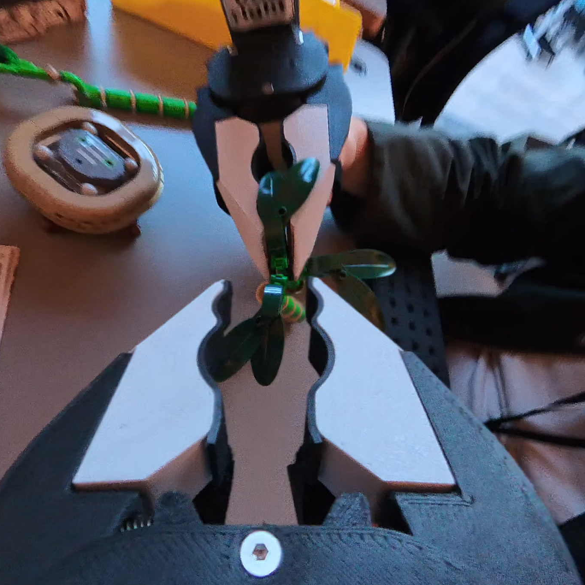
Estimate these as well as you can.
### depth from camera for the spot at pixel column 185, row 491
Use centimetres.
It's roughly 6.7 cm from the lens.

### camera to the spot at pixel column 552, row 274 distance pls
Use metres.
I'd estimate 0.389 m.

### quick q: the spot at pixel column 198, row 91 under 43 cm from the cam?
Yes.

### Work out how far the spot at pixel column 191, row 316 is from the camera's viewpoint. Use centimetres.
It's 10.7 cm away.

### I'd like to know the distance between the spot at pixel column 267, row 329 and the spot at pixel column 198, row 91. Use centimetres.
They're about 16.0 cm apart.

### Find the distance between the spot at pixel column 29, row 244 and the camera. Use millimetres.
Roughly 252 mm from the viewpoint.

